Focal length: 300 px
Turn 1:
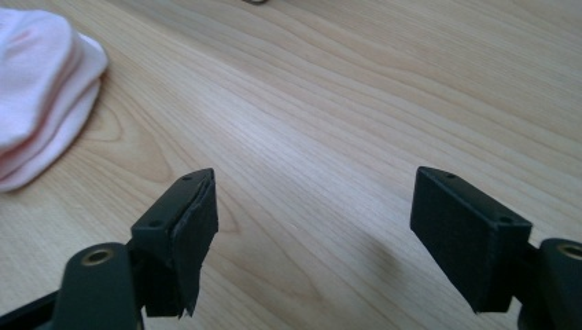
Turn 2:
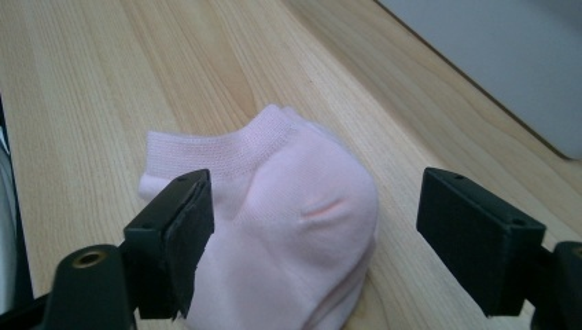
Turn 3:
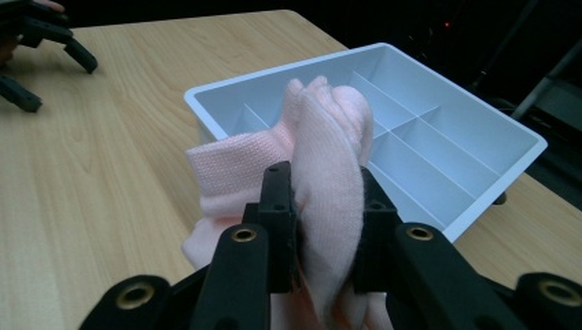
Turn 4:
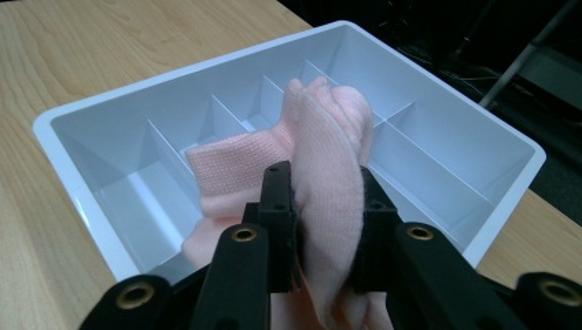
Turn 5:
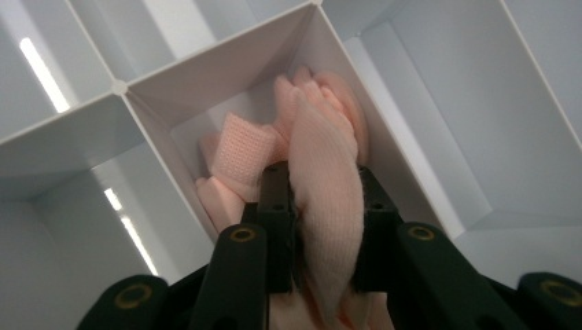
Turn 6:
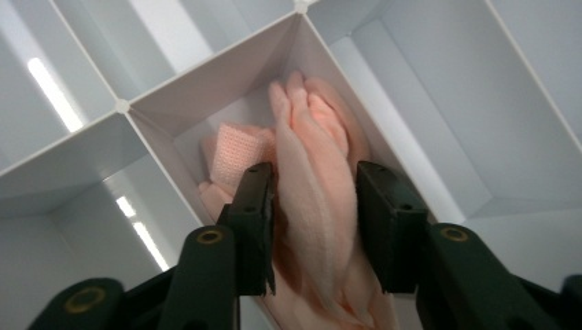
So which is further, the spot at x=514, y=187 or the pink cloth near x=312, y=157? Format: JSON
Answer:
{"estimate": "spot at x=514, y=187"}
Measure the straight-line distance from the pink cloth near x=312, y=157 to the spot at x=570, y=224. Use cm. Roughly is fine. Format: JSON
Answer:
{"estimate_cm": 16}
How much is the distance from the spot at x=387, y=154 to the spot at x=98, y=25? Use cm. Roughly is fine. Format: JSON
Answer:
{"estimate_cm": 13}
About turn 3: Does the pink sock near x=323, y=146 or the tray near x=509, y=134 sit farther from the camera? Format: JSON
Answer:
{"estimate": "tray"}
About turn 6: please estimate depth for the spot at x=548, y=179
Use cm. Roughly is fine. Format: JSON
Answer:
{"estimate_cm": 12}
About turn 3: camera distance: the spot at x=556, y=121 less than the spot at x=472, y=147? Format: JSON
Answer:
{"estimate": false}
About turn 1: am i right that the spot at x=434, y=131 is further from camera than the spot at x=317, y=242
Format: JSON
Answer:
{"estimate": true}
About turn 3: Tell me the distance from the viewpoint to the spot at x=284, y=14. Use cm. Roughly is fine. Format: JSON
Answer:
{"estimate_cm": 64}
